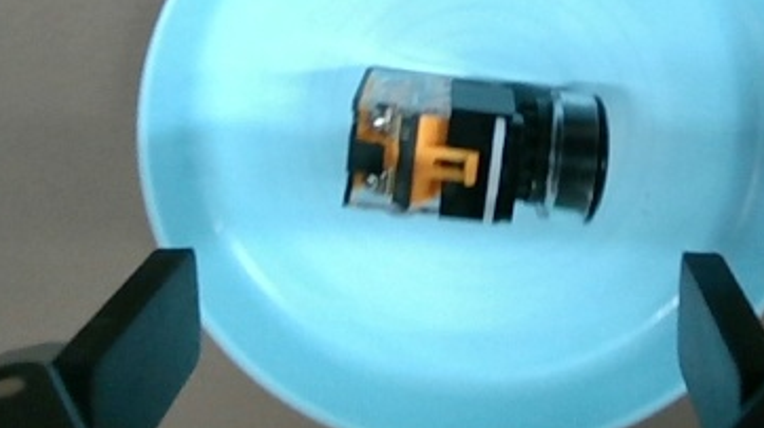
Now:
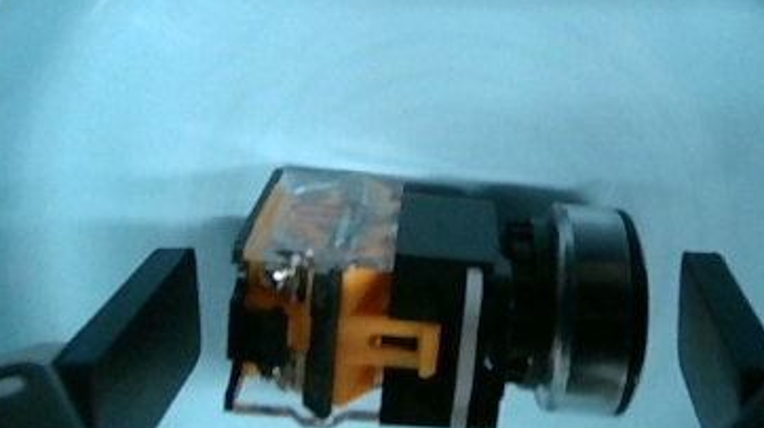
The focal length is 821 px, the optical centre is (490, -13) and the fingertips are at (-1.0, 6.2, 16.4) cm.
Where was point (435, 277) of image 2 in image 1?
[475, 124]
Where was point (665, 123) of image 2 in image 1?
[629, 47]
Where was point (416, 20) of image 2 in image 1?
out of view
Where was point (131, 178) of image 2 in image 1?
[270, 73]
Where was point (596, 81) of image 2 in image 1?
[584, 16]
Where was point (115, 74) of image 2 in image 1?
[263, 3]
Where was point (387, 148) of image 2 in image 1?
[441, 55]
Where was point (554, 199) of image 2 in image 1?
[551, 89]
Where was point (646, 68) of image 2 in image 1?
[616, 7]
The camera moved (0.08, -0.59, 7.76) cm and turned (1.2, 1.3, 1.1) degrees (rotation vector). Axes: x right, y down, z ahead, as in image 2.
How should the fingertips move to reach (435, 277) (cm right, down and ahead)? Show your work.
Match in image 1: (475, 124)
Lens distortion: small
Without the rotation = (475, 124) rotated by (-1.2, -1.3, -1.1) degrees = (459, 142)
Shift in y = 142 - 277 = -135 px
Pixels from centre = 142 - (-13) = 155 px
Depth = (focal length * move down - pixels from centre * move ahead) / shift = (821 * (-0.59) - 155 * 7.76) / (-135) = (-484.39 - 1202.8) / (-135) = -1687.19 / (-135) = 12.5 cm
Right of the camera = (x - centre x) * depth / focal length = (435 - 490) * 12.5 / 821 = -0.8 cm
Down from the camera = (y - centre y) * depth / focal length = (277 - (-13)) * 12.5 / 821 = 4.4 cm
Offset = (right, down, depth) - fingertips = (-0.8, 4.4, 12.5) - (-1.0, 6.2, 16.4) = (0.2, -1.8, -3.9) cm
Would the fingertips close on that exact spot? no
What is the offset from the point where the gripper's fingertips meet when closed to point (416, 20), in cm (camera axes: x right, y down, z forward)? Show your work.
Match in image 1: out of view, so can't triangulate
Estimated depth ≈ 15.0 cm
Right of the camera = (x - centre x) * depth / focal length = (416 - 490) * 15.0 / 821 = -1.4 cm
Down from the camera = (y - centre y) * depth / focal length = (20 - (-13)) * 15.0 / 821 = 0.6 cm
Offset = (right, down, depth) - fingertips = (-1.4, 0.6, 15.0) - (-1.0, 6.2, 16.4) = (-0.4, -5.6, -1.4) cm
Would the fingertips close on that exact spot? no
